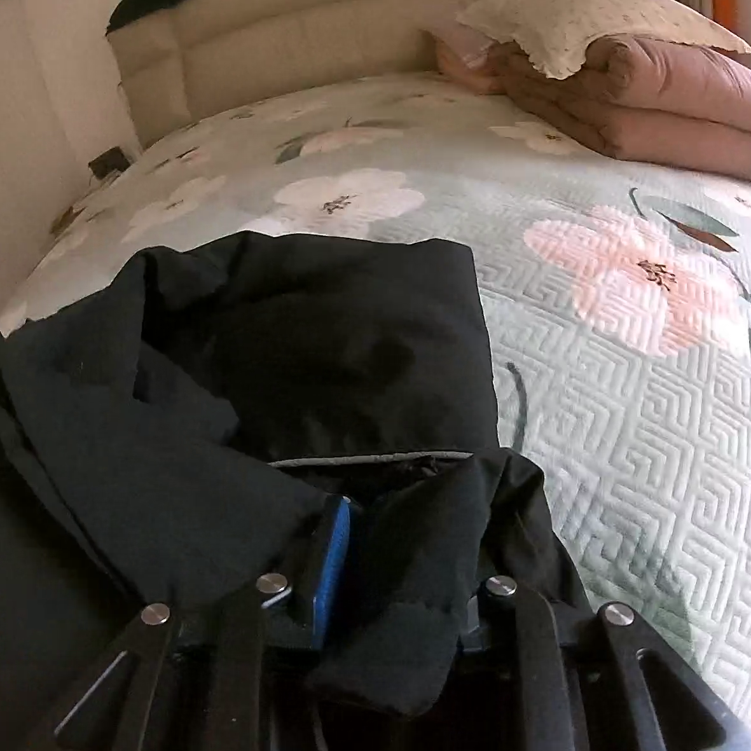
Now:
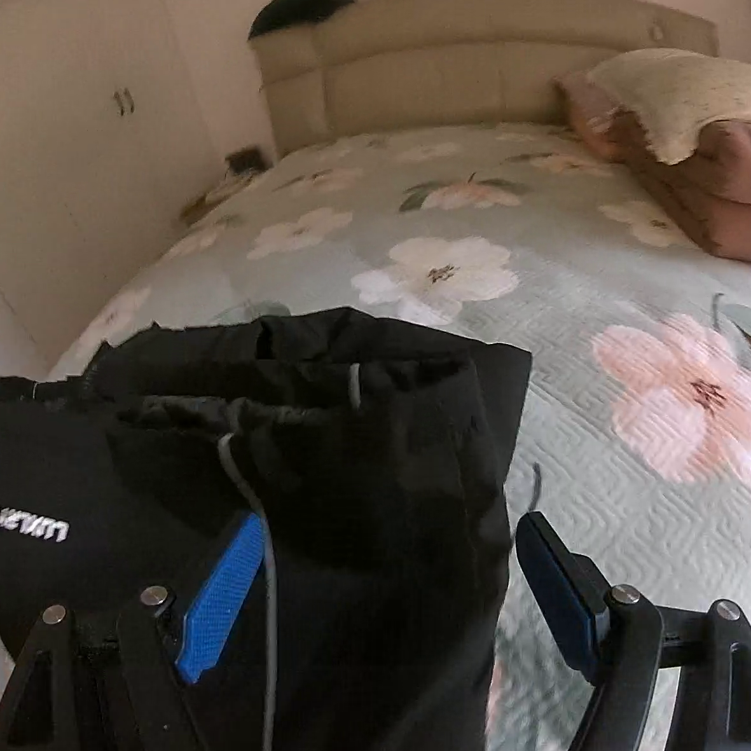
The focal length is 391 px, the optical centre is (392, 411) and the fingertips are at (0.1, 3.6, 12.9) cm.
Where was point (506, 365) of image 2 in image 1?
[445, 258]
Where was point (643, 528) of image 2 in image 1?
[647, 408]
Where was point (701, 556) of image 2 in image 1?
[713, 426]
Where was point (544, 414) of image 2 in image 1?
[498, 312]
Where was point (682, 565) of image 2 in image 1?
[699, 438]
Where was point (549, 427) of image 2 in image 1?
[509, 323]
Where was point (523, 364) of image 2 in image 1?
[463, 255]
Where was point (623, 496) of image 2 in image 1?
[615, 379]
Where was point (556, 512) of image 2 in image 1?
[552, 411]
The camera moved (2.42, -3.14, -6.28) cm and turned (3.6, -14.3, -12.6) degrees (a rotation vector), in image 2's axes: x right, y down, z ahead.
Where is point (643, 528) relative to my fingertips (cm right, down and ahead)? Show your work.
Same point in image 1: (647, 408)
Lens distortion: significant, but it mostly cancels in the depth
With the camera's turn undone = (647, 408) rotated by (-3.6, 14.3, 12.6) degrees = (809, 517)
Parallax in x = 809 - 643 = 166 px
Pixels from centre = 809 - 392 = 417 px
Depth = (focal length × move right - pixels from centre × move ahead) / parallax = (391 × 2.42 - 417 × (-6.28)) / 166 = (946.22 - (-2618.76)) / 166 = 3564.98 / 166 = 21.5 cm
Right of the camera ≈ 16.8 cm
Down from the camera ≈ 7.8 cm
From the fingertips = (right, down, depth) - fingertips = (16.8, 7.8, 21.5) - (0.1, 3.6, 12.9) = (16.7, 4.2, 8.6) cm
Between the fingers? no
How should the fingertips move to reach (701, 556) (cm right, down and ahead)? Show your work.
Same point in image 1: (713, 426)
Lens distortion: significant, but it mostly cancels in the depth
With the camera's turn undone = (713, 426) rotated by (-3.6, 14.3, 12.6) degrees = (910, 564)
Parallax in x = 910 - 701 = 209 px
Pixels from centre = 910 - 392 = 518 px
Depth = (focal length × move right - pixels from centre × move ahead) / parallax = (391 × 2.42 - 518 × (-6.28)) / 209 = (946.22 - (-3253.04)) / 209 = 4199.26 / 209 = 20.1 cm
Right of the camera ≈ 22.1 cm
Down from the camera ≈ 10.4 cm
From the fingertips = (right, down, depth) - fingertips = (22.1, 10.4, 20.1) - (0.1, 3.6, 12.9) = (22.0, 6.8, 7.2) cm
Between the fingers? no
